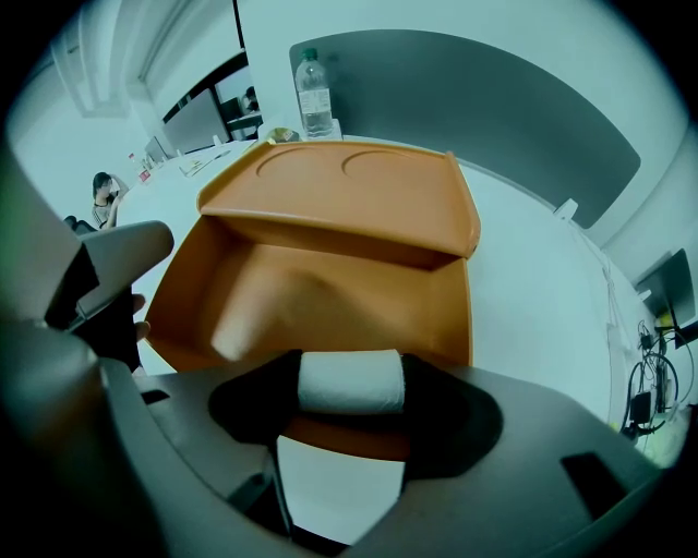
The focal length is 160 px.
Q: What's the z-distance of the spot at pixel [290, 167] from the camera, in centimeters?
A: 15.9 centimeters.
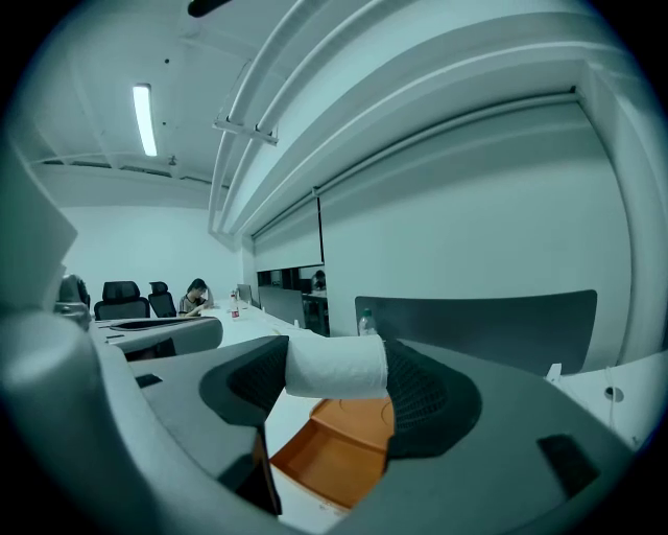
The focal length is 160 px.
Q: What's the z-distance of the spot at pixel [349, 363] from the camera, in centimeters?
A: 8.2 centimeters.
